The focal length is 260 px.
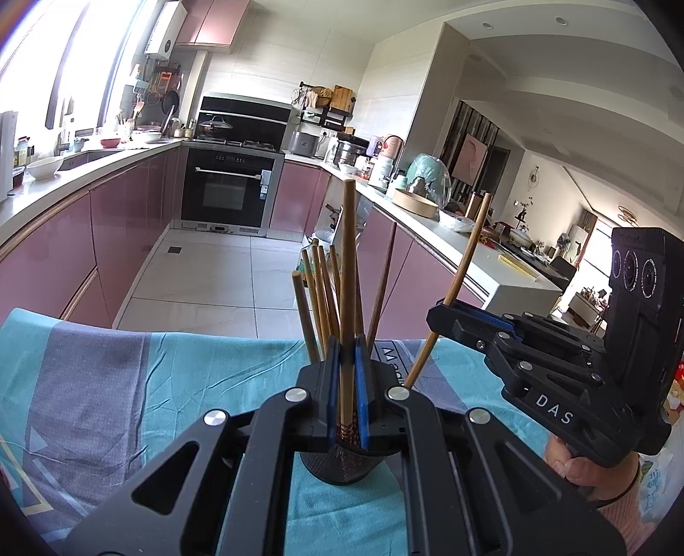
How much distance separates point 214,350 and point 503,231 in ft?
8.997

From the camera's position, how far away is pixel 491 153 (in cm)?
348.6

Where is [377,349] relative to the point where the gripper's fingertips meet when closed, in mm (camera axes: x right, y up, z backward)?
(52, -80, -266)

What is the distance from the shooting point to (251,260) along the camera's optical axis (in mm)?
1973

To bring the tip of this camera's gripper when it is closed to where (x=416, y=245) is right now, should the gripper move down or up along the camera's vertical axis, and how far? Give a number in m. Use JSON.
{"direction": "up", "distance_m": 0.150}

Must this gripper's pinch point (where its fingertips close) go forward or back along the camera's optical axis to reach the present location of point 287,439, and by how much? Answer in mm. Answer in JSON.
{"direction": "back", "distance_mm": 69}

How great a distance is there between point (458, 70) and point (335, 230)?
1.598 meters

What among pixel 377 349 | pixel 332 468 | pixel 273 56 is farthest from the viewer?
pixel 273 56

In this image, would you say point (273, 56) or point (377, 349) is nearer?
point (377, 349)

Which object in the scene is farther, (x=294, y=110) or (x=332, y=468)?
(x=294, y=110)

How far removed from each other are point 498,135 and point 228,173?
13.299 ft

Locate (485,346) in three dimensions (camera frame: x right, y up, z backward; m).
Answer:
(0.076, -0.038, -0.122)

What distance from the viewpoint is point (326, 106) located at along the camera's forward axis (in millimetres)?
2344

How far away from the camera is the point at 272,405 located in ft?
0.237

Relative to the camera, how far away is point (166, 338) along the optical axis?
275mm

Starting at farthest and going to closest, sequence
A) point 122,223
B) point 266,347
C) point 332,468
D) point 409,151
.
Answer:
1. point 409,151
2. point 122,223
3. point 266,347
4. point 332,468

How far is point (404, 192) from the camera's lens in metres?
1.195

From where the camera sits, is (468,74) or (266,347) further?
(468,74)

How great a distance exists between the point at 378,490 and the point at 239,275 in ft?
5.718

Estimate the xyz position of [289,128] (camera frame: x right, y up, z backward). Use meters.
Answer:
(-0.561, 1.494, -2.337)

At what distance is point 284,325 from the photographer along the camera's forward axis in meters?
1.456

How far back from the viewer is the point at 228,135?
1957 millimetres

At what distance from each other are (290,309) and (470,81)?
10.302ft

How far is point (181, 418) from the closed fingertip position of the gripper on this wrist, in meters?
0.219

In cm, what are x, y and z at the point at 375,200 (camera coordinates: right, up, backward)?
(15.8, 37.3, -127.3)

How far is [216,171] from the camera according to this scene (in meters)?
1.914

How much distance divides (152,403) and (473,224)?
1161 millimetres
